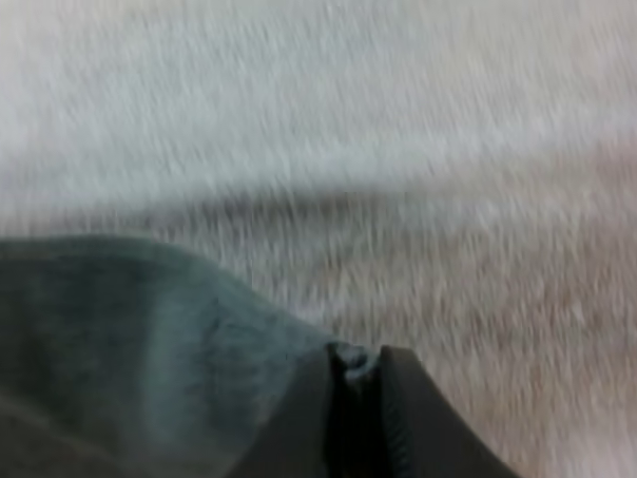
- depth of point (x=470, y=264)
Report lengths in inches. Leave out the unit.
= 10.0
- How far off is point (x=456, y=93) from whoever took this picture? Report lengths in inches. Leave out the unit.
= 10.5
- Give an estimate of the distance between point (x=42, y=12) and point (x=587, y=133). Report lengths in inches. Leave out the unit.
= 11.9
- Point (x=34, y=140) or point (x=394, y=156), which one's closer?
= point (x=394, y=156)
- What's the depth to point (x=210, y=93)? Report lengths in inches. Leave out the unit.
= 12.5
- From point (x=470, y=264), how far is point (x=394, y=156)? Report lengths in inches. Leave out the unit.
= 2.2
- Give me the range from the camera to point (x=42, y=12). Report lengths in inches. Leave out the unit.
= 14.7
